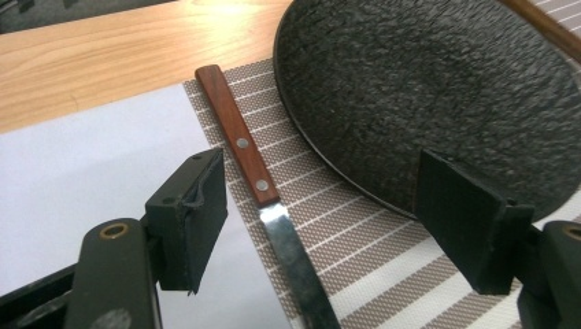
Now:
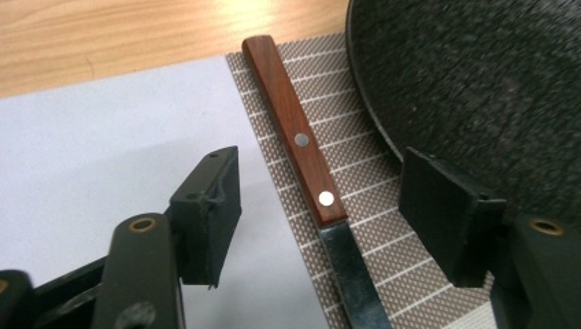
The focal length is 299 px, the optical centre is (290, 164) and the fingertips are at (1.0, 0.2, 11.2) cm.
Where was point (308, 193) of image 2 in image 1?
[249, 183]
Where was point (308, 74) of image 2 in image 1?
[248, 93]
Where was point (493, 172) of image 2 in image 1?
[399, 154]
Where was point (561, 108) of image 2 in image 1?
[457, 101]
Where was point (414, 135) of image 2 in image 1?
[331, 131]
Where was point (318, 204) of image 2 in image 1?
[256, 190]
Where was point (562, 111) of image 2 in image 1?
[458, 103]
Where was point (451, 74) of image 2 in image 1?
[366, 81]
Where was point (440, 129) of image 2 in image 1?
[355, 125]
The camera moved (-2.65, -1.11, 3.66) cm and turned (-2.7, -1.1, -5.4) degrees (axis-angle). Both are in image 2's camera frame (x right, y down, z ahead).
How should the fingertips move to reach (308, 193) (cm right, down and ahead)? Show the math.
Same point in image 1: (249, 183)
Lens distortion: small
Corrected for the turn = (249, 183) rotated by (2.7, 1.1, 5.4) degrees = (254, 165)
Shift in x = 254 - 308 = -54 px
Pixels from centre = 254 - 290 = -36 px
Depth = (focal length * move right - pixels from centre * move ahead) / shift = (299 * (-2.65) - (-36) * 3.66) / (-54) = (-792.35 - (-131.76)) / (-54) = -660.59 / (-54) = 12.2 cm
Right of the camera = (x - centre x) * depth / focal length = (308 - 290) * 12.2 / 299 = 0.7 cm
Down from the camera = (y - centre y) * depth / focal length = (193 - 164) * 12.2 / 299 = 1.2 cm
From the fingertips = (right, down, depth) - fingertips = (0.7, 1.2, 12.2) - (1.0, 0.2, 11.2) = (-0.3, 1.0, 1.0) cm
Would the fingertips close on that exact spot? maybe
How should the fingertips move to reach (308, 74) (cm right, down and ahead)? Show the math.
Same point in image 1: (248, 93)
Lens distortion: small
Corrected for the turn = (248, 93) rotated by (2.7, 1.1, 5.4) degrees = (261, 75)
Shift in x = 261 - 308 = -47 px
Pixels from centre = 261 - 290 = -29 px
Depth = (focal length * move right - pixels from centre * move ahead) / shift = (299 * (-2.65) - (-29) * 3.66) / (-47) = (-792.35 - (-106.14)) / (-47) = -686.21 / (-47) = 14.6 cm
Right of the camera = (x - centre x) * depth / focal length = (308 - 290) * 14.6 / 299 = 0.9 cm
Down from the camera = (y - centre y) * depth / focal length = (74 - 164) * 14.6 / 299 = -4.4 cm
From the fingertips = (right, down, depth) - fingertips = (0.9, -4.4, 14.6) - (1.0, 0.2, 11.2) = (-0.1, -4.6, 3.4) cm
Would the fingertips close on that exact spot? no
